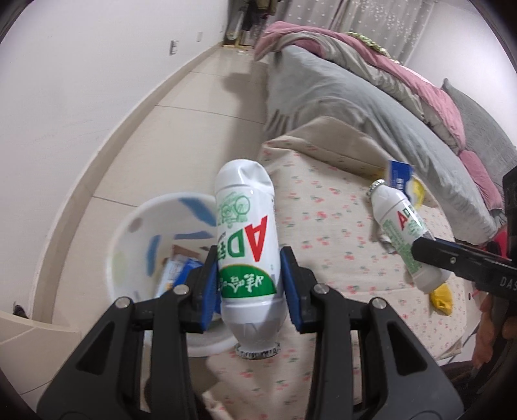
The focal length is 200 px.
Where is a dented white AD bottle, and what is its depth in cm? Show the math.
Position in the image: (246, 226)
Edge pixels: (218, 260), (280, 257)
Size in the image = sqrt((280 - 218)**2 + (260 - 257)**2) = 62 px
True size ~ 3.3 cm
Depth = focal length * true size / size in the image = 200 * 3.3 / 62 = 10.6 cm
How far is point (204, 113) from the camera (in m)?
0.87
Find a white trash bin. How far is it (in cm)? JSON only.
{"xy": [135, 232], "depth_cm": 21.1}
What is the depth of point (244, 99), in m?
1.05
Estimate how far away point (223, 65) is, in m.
1.40
